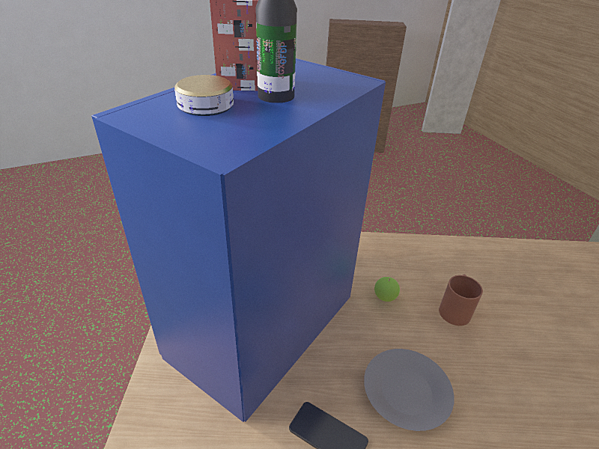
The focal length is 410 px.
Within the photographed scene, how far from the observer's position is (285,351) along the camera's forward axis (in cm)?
87.0

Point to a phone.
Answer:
[325,429]

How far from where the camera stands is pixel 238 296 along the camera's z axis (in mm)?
618

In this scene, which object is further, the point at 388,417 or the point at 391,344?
the point at 391,344

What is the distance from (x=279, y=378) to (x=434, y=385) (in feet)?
1.117

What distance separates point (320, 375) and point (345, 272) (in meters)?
0.241

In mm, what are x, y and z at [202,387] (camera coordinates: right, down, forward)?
(-206, 345, 878)

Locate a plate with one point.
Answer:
[409,389]

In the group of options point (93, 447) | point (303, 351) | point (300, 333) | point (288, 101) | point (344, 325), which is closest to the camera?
point (288, 101)

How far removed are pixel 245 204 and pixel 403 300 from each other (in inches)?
27.89

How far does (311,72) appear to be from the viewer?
787 mm

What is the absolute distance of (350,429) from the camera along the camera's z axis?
82.5 cm

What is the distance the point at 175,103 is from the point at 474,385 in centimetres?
84.5

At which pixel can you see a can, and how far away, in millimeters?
(204, 95), 589 millimeters

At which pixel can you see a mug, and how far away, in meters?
[457,304], 1.013 meters

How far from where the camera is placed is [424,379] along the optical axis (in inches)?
36.43

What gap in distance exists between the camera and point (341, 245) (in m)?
0.901

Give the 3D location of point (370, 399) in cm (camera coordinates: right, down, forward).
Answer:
(14.8, 36.5, 86.4)

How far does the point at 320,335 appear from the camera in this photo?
1.013m

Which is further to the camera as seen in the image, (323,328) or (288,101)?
(323,328)

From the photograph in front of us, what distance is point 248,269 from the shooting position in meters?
0.610
